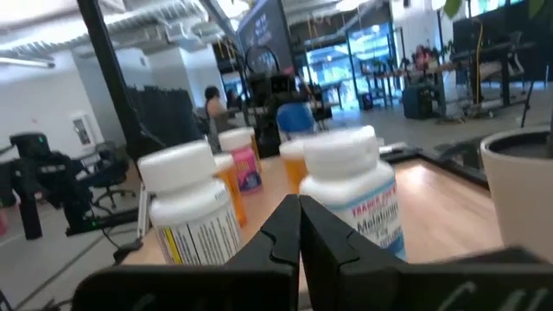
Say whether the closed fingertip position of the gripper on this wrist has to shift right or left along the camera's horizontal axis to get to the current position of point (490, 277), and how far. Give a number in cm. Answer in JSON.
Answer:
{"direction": "right", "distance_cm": 1.7}

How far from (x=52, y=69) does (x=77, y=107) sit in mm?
650

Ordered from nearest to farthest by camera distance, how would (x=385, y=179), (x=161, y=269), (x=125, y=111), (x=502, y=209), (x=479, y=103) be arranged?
1. (x=161, y=269)
2. (x=385, y=179)
3. (x=502, y=209)
4. (x=125, y=111)
5. (x=479, y=103)

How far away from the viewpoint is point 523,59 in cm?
394.4

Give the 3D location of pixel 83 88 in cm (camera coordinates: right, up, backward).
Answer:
(-312.8, 113.8, -458.8)

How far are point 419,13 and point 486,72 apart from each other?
152.7 cm

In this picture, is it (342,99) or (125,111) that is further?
(342,99)

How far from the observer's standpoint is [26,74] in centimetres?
423.3

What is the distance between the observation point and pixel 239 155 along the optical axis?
42.0 cm

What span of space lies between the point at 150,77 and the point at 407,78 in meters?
4.46

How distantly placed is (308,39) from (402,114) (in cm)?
222.6

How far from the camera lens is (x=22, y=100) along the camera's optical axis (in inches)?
167.29

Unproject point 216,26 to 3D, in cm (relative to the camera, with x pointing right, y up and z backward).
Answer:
(-98.1, 227.0, -483.8)

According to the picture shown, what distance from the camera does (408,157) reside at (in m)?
0.76

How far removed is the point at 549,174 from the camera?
27.0 centimetres

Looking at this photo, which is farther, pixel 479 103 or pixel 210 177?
pixel 479 103

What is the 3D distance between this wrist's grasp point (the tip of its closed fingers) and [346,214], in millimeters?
40

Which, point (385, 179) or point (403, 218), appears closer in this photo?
point (385, 179)

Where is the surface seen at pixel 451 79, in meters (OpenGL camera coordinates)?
(2.996, 1.305, -4.676)

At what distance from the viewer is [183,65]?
494.8cm

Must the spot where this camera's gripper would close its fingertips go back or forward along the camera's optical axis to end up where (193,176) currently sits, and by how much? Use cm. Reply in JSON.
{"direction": "forward", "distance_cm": 6.7}

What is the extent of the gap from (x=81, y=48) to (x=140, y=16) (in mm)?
1384

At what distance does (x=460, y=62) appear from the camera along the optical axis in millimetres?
4322

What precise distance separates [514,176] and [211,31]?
205.83 inches

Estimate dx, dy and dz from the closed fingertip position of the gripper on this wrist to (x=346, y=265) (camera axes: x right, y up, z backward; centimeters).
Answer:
(0.5, -0.4, 5.1)

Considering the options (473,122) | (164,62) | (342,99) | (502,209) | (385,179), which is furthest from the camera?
(342,99)

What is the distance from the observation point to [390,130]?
172.08 inches
